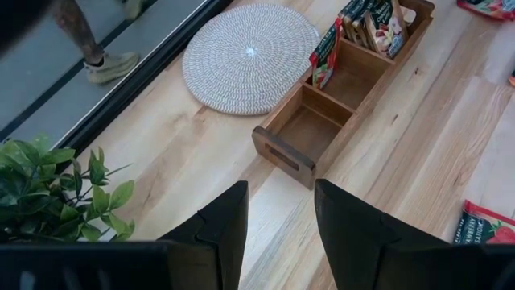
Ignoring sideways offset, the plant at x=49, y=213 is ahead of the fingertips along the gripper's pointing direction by 8.3cm.
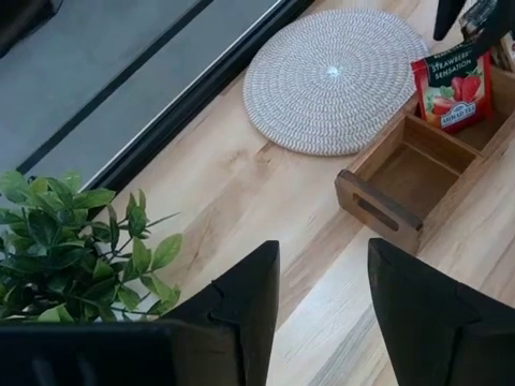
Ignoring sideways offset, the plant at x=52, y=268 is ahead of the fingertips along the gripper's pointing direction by 8.9cm.
